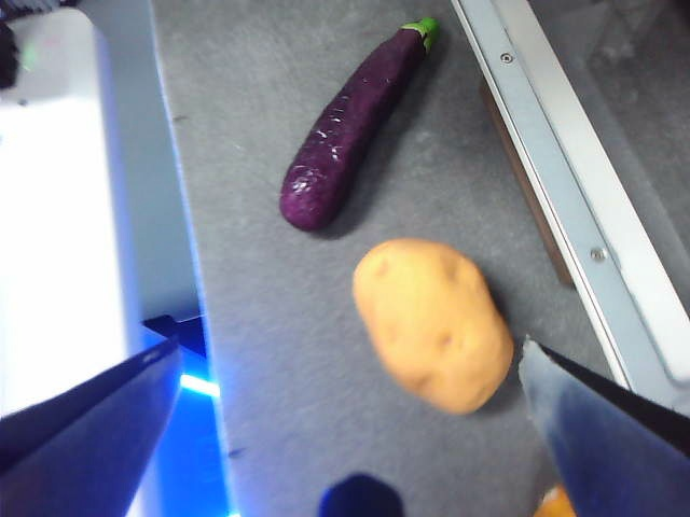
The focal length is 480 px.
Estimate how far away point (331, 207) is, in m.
0.28
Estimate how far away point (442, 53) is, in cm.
32.7
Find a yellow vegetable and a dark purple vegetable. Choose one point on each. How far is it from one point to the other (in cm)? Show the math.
Yellow vegetable: at (435, 323), depth ≈ 22.1 cm
Dark purple vegetable: at (319, 177), depth ≈ 27.0 cm
Offset across the image ≈ 9.3 cm
Depth offset = 27.0 − 22.1 = 4.9 cm
Straight-line distance = √(offset across the image² + depth offset²) = √(9.3² + 4.9²) = 10.5 cm
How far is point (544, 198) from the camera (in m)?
0.25
